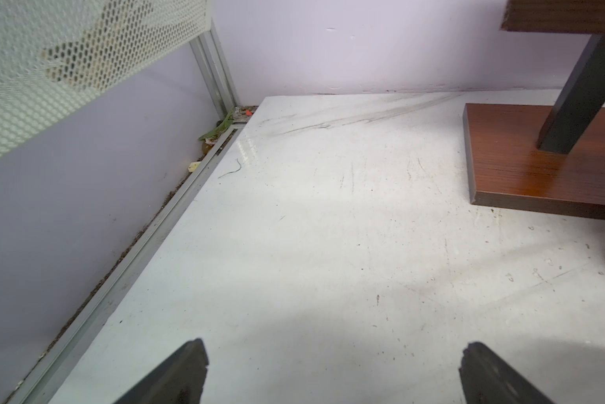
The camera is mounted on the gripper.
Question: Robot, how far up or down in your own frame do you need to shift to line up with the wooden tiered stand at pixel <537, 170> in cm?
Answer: up: 0.6 centimeters

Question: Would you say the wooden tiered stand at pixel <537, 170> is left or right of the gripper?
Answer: right

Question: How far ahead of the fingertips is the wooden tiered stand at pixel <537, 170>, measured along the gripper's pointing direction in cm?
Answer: 16.8 centimeters

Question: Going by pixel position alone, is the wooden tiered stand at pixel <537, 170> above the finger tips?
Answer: yes

